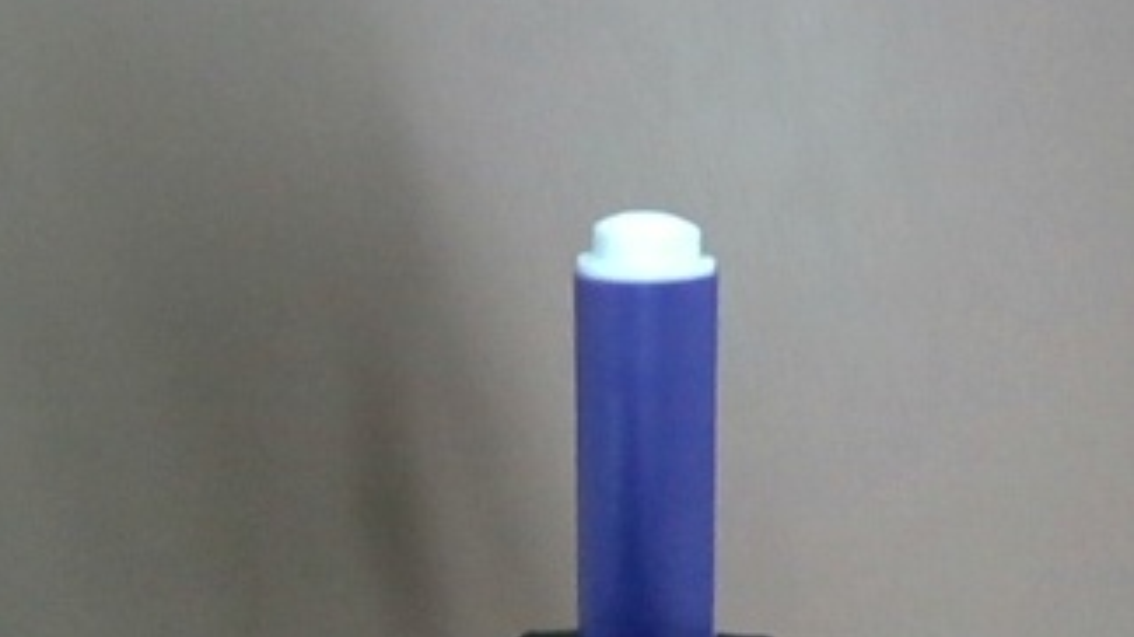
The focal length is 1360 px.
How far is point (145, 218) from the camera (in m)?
0.377
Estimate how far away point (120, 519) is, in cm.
38.2
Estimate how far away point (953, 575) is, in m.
0.418
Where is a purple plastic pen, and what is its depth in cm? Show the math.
Location: (642, 278)
Edges: (579, 621), (712, 621)
Span in the image = 712 - 579 = 133 px
Real span: about 1.5 cm
Depth = focal length * real span / span in the image = 1360 * 1.5 / 133 = 15.3 cm
